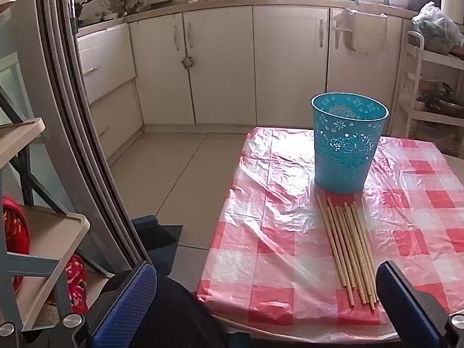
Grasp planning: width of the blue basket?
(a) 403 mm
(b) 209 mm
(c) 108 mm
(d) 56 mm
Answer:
c
